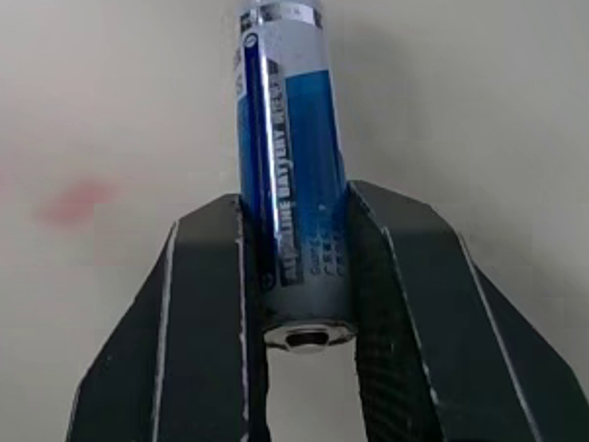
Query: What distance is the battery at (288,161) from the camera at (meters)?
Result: Depth: 0.097 m.
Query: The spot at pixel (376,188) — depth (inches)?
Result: The spot at pixel (376,188) sits about 3.7 in away.
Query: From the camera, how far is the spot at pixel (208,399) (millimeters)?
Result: Roughly 63 mm from the viewpoint.
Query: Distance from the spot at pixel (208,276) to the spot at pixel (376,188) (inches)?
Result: I'd say 1.1 in.
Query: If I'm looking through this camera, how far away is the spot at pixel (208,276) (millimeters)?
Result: Maybe 75 mm.
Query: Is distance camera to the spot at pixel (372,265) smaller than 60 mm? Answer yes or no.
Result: no
